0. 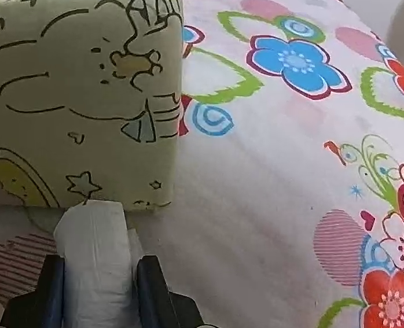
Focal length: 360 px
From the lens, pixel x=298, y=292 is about 13.7 cm away.
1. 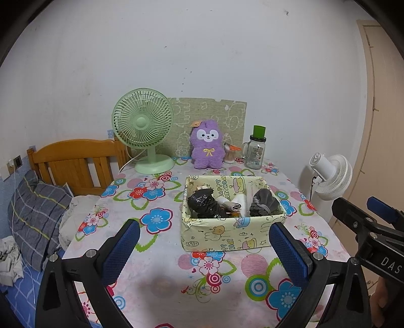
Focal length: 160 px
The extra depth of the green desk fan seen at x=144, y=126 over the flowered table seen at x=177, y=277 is 21.9 cm.
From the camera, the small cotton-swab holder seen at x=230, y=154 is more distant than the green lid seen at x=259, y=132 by 9.4 cm.
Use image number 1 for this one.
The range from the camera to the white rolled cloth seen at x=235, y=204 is 30.5 cm.
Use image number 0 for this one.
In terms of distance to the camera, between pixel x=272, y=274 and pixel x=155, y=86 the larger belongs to pixel x=272, y=274.
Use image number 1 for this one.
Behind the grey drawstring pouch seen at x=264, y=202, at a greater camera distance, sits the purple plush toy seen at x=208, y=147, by 34.6 cm.
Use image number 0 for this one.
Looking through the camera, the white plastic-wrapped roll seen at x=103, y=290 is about 10.3 cm away.
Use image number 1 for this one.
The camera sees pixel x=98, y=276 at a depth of 4.8 cm.
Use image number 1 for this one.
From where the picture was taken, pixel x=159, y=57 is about 52.3 cm away.
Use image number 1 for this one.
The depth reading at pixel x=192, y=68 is 56.9 cm.
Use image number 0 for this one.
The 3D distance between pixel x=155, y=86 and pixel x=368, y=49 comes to 27.4 cm.
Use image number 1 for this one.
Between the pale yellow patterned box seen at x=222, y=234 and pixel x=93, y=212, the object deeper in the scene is pixel x=93, y=212.
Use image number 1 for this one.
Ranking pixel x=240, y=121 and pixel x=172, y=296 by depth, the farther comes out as pixel x=240, y=121.
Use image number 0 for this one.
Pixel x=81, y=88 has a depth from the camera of 9.8 cm.
